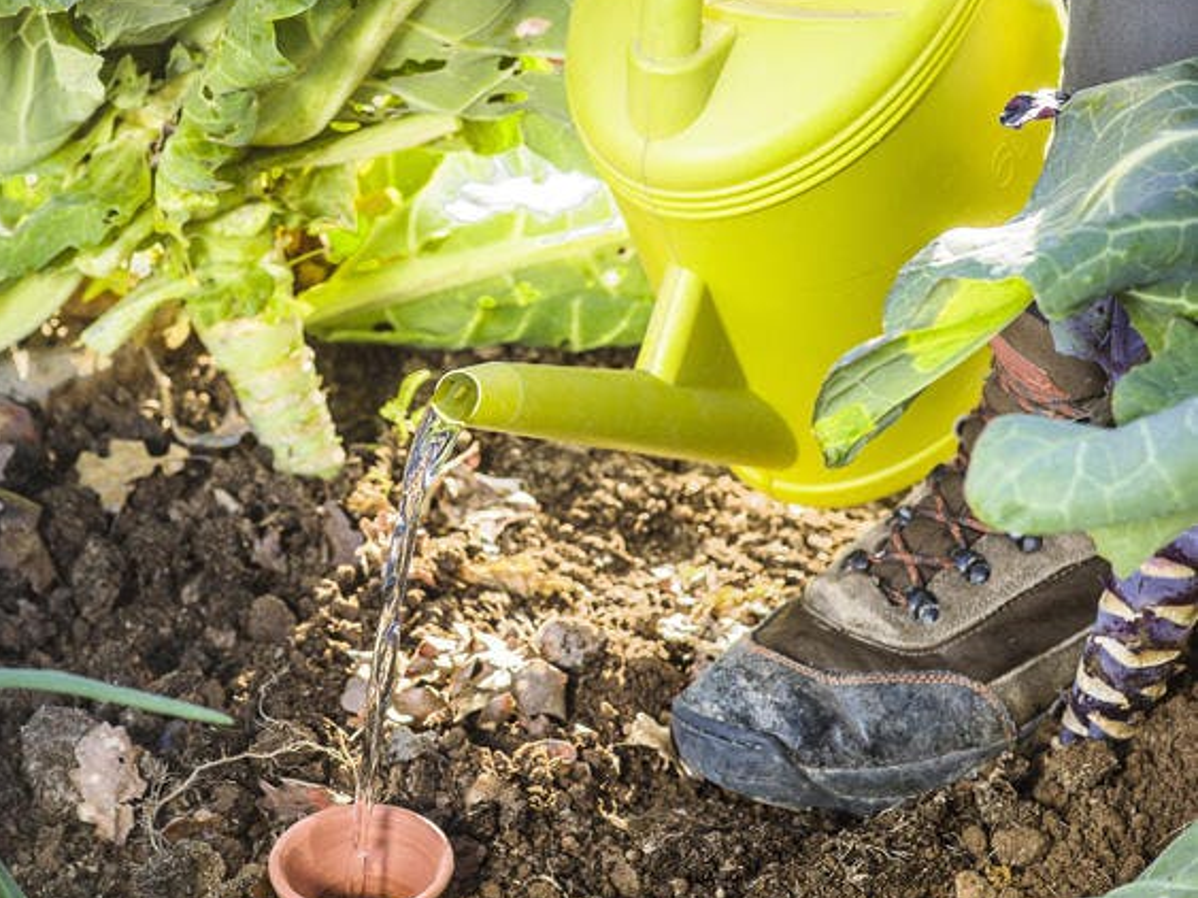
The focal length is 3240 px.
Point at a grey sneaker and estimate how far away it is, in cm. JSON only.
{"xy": [907, 637], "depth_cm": 152.3}
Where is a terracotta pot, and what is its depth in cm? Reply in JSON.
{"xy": [360, 877], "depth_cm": 145.4}
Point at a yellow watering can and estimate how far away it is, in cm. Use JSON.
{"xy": [811, 115], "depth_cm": 145.0}
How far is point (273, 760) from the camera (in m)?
1.543
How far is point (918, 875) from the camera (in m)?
1.424
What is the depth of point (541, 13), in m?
1.672
